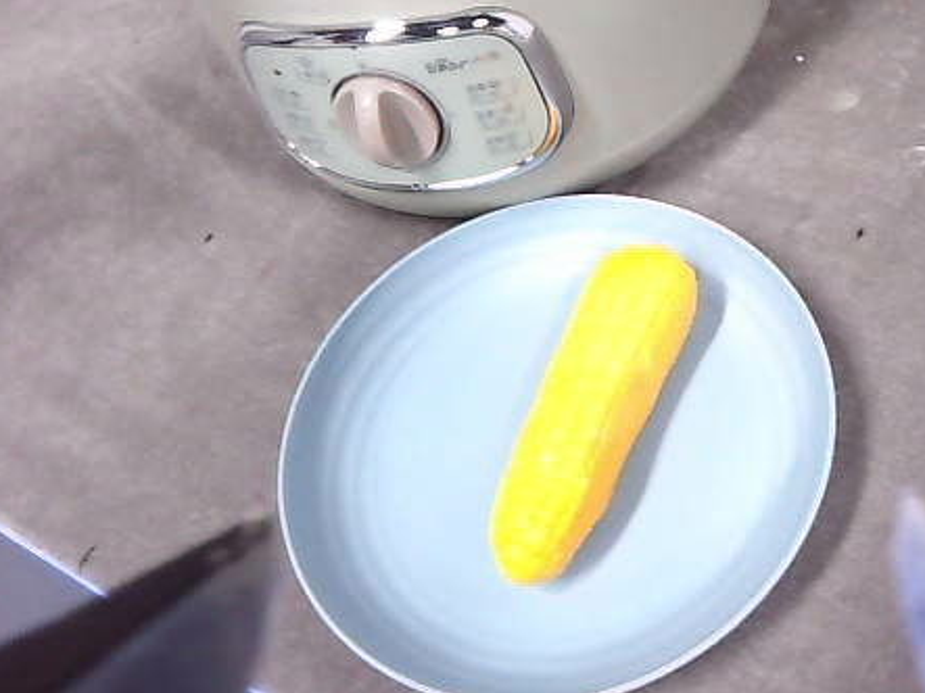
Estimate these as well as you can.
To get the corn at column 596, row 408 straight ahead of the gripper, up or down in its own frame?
down

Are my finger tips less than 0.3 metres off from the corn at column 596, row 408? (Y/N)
Y

